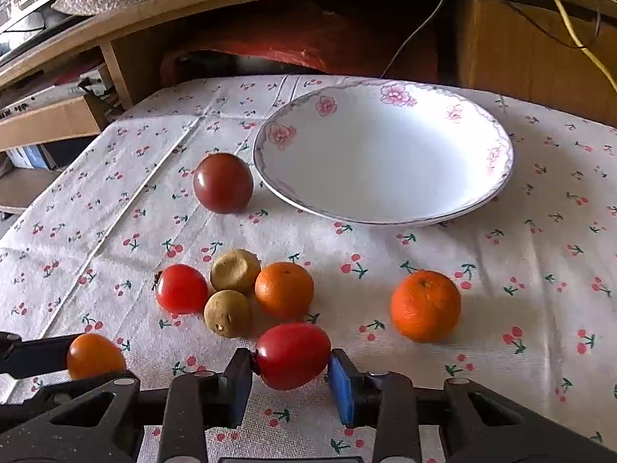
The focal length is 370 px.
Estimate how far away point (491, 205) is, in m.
0.224
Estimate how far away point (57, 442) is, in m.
0.054
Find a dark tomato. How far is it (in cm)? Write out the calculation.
Location: (222, 182)
Endpoints: (193, 183), (253, 183)
Apparent span = 253 - 193 = 60 px
Actual span ≈ 4.1 cm
Depth = focal length · actual span / apparent span = 370 · 4.1 / 60 = 25.3 cm
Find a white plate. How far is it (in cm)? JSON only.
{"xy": [385, 157], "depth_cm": 26.5}
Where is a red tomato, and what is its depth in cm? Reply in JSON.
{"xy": [293, 355], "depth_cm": 13.4}
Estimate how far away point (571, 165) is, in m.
0.233
